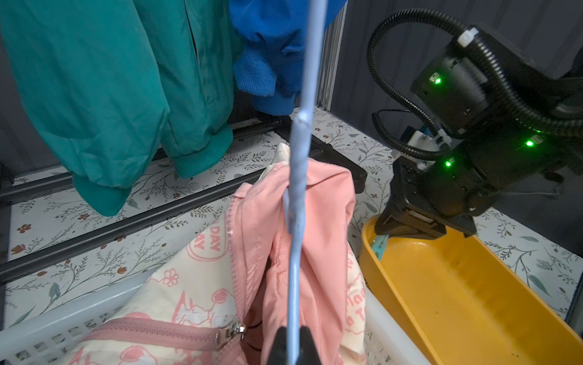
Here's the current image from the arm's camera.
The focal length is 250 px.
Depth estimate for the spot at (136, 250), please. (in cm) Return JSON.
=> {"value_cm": 36}
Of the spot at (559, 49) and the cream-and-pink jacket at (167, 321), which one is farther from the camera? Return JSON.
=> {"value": "spot at (559, 49)"}
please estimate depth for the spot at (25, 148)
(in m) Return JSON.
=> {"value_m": 0.47}
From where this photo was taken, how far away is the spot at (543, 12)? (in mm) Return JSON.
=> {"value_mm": 426}
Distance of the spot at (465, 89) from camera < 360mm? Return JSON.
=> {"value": true}
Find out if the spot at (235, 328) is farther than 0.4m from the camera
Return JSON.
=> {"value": false}
